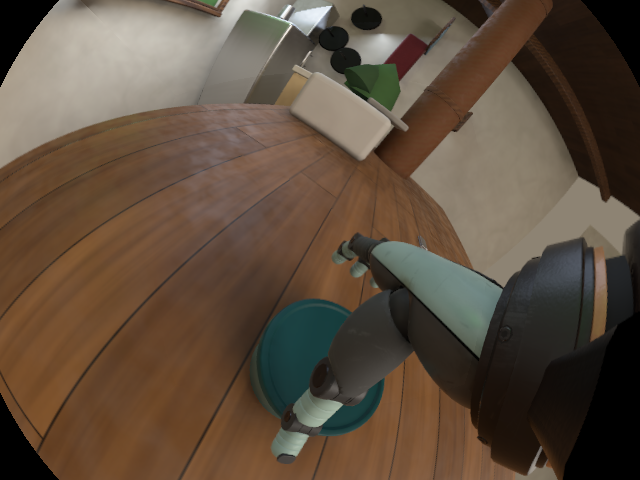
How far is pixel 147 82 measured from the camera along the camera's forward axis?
1112 mm

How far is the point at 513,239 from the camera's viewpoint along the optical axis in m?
2.58

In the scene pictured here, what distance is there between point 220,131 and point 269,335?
42.7 centimetres

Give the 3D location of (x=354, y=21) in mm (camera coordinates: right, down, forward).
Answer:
(429, -2715, 1632)

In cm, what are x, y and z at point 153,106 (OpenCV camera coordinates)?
(-169.3, -135.7, 139.7)

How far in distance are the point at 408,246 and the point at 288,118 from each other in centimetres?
79.9

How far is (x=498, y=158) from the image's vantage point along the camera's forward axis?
2113 mm

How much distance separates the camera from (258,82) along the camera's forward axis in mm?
1580

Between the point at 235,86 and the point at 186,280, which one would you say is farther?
the point at 235,86

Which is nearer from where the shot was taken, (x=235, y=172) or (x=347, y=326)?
(x=347, y=326)

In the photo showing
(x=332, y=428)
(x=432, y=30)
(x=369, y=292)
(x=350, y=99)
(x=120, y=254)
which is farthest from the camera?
(x=432, y=30)

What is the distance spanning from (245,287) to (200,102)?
253.9 cm

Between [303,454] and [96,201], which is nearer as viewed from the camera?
[303,454]

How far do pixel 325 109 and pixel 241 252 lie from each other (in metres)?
0.71

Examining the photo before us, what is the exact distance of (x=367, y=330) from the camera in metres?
0.07

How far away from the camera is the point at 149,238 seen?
169mm

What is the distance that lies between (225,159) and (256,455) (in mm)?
399

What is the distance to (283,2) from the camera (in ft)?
4.80

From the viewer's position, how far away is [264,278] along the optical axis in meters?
0.23

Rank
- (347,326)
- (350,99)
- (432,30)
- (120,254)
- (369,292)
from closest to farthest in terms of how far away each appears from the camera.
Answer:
(347,326) → (120,254) → (369,292) → (350,99) → (432,30)

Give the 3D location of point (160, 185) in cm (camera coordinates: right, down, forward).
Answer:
(-20.4, -7.0, 21.4)

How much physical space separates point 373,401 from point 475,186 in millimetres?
3311

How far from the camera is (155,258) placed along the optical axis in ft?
0.53
